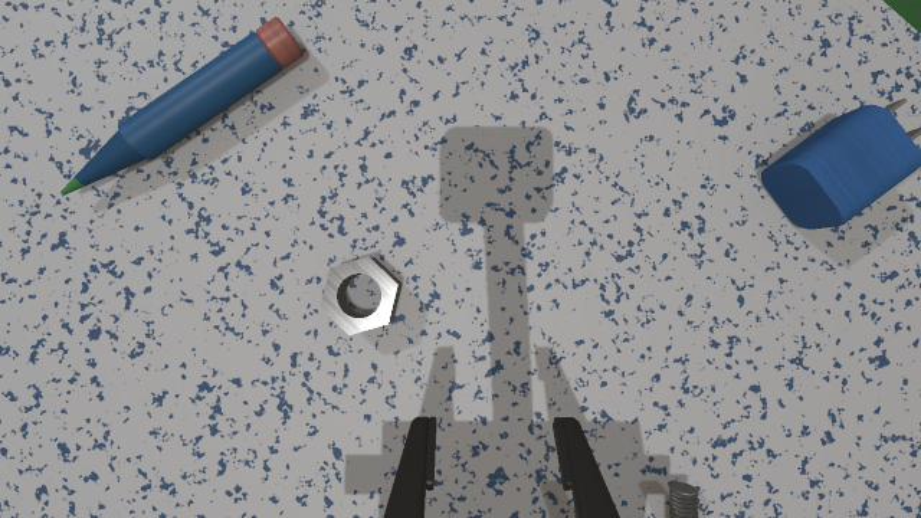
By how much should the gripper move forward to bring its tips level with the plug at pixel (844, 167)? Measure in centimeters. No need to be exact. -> 7 centimeters
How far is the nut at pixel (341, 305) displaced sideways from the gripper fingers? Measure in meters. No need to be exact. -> 0.05 meters left
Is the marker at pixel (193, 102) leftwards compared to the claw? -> yes
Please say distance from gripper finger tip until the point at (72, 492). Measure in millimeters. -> 175 millimeters
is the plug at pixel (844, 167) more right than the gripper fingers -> yes
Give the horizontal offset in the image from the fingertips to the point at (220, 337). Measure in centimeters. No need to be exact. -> 10 centimeters left
